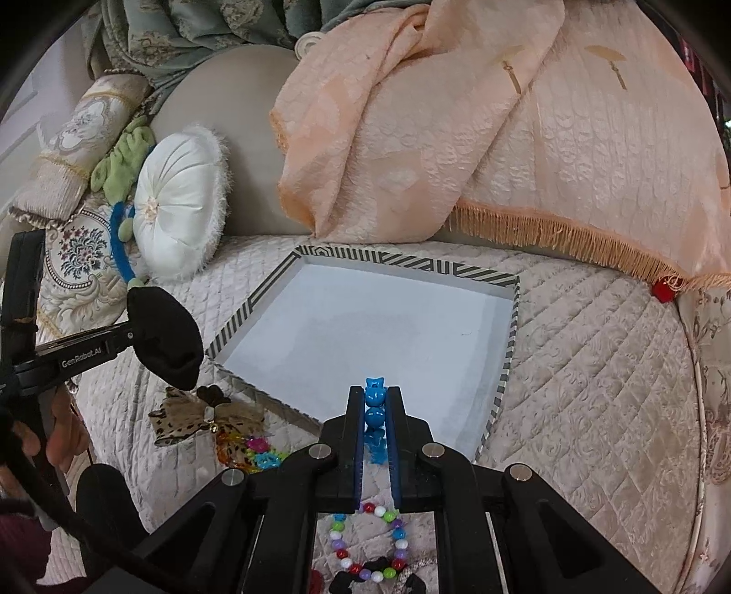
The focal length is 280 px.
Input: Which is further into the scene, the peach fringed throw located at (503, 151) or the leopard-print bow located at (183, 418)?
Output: peach fringed throw
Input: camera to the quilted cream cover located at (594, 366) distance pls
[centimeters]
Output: 22.7
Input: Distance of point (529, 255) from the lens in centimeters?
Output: 36.1
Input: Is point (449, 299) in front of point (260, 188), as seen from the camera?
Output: yes
